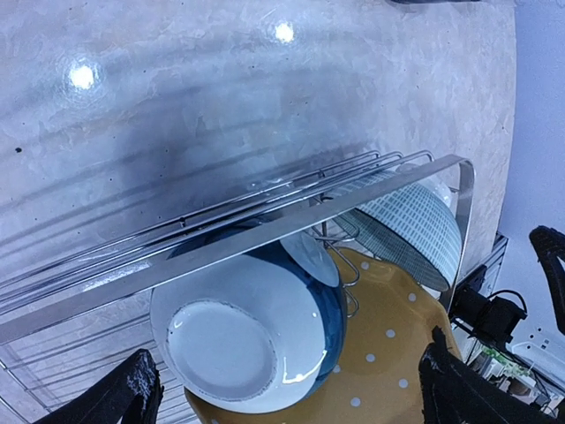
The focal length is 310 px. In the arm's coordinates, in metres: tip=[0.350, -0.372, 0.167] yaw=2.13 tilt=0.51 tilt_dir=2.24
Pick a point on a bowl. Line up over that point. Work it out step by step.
Bowl: at (248, 329)
Spot straight below the gripper: (240, 304)
Error right in the picture ~ 0.000 m
Error up in the picture ~ -0.011 m
Picture right, in the arm's axes = (cos(yaw), sin(yaw)) = (cos(2.13), sin(2.13)) = (-0.531, 0.848)
Picture up, in the arm's axes = (-sin(yaw), cos(yaw)) = (-0.848, -0.531)
Move = error right * picture right + error up * picture up = 0.000 * (-0.531, 0.848) + (-0.011) * (-0.848, -0.531) = (0.009, 0.006) m
Goal = tip + move = (0.350, -0.372) + (0.009, 0.006) = (0.359, -0.366) m
Length of the move = sqrt(0.009**2 + 0.006**2) = 0.011 m
Lined up before the move (within 0.02 m)? 0.011 < 0.02, so yes
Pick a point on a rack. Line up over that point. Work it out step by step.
Rack: at (71, 299)
Spot straight below the gripper: (240, 304)
Error right in the picture ~ -0.069 m
Error up in the picture ~ 0.012 m
Picture right, in the arm's axes = (cos(yaw), sin(yaw)) = (cos(2.13), sin(2.13)) = (-0.531, 0.848)
Picture up, in the arm's axes = (-sin(yaw), cos(yaw)) = (-0.848, -0.531)
Move = error right * picture right + error up * picture up = -0.069 * (-0.531, 0.848) + 0.012 * (-0.848, -0.531) = (0.026, -0.065) m
Goal = tip + move = (0.350, -0.372) + (0.026, -0.065) = (0.376, -0.437) m
Length of the move = sqrt(0.026**2 + (-0.065)**2) = 0.070 m
Lined up before the move (within 0.02 m)? 0.070 >= 0.02, so no
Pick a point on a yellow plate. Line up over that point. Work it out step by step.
Yellow plate: at (373, 384)
Spot straight below the gripper: (240, 304)
Error right in the picture ~ 0.081 m
Error up in the picture ~ -0.101 m
Picture right, in the arm's axes = (cos(yaw), sin(yaw)) = (cos(2.13), sin(2.13)) = (-0.531, 0.848)
Picture up, in the arm's axes = (-sin(yaw), cos(yaw)) = (-0.848, -0.531)
Move = error right * picture right + error up * picture up = 0.081 * (-0.531, 0.848) + (-0.101) * (-0.848, -0.531) = (0.043, 0.122) m
Goal = tip + move = (0.350, -0.372) + (0.043, 0.122) = (0.393, -0.250) m
Length of the move = sqrt(0.043**2 + 0.122**2) = 0.129 m
Lined up before the move (within 0.02 m)? 0.129 >= 0.02, so no
